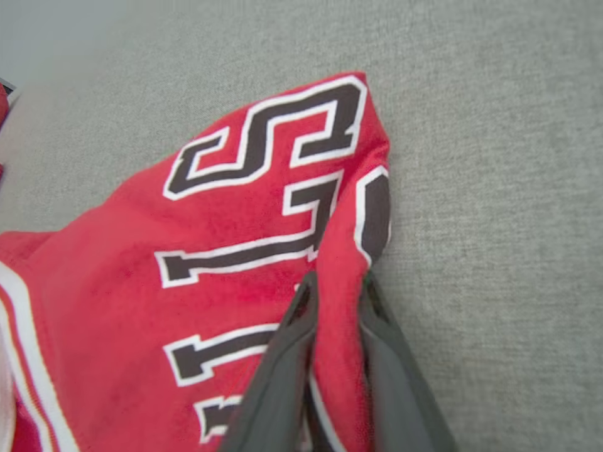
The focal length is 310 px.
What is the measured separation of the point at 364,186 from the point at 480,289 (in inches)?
1.77

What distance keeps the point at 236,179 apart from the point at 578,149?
101 millimetres

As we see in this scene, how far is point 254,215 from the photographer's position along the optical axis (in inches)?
3.70

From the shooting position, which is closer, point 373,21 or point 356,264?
point 356,264

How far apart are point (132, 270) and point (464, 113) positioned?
12.1 centimetres

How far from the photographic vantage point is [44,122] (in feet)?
0.99

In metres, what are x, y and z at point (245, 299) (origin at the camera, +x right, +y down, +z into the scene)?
(-0.016, 0.022, 0.094)

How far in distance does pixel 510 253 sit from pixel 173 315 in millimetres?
103

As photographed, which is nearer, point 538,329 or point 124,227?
point 538,329

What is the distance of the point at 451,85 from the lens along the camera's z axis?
106 mm

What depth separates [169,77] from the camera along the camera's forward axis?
0.21 m

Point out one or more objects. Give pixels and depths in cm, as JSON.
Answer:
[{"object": "grey padded bench", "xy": [561, 188], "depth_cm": 8.0}, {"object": "folded red lettered jersey", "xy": [234, 220], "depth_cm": 9.5}]

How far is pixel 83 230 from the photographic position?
0.408 feet

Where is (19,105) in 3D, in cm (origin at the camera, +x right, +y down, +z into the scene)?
(-33.6, -14.4, 38.8)

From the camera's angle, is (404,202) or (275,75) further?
(275,75)

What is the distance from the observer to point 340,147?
0.302ft

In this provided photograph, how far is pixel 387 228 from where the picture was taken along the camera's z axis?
9.5 centimetres

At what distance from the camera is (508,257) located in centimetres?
8.2
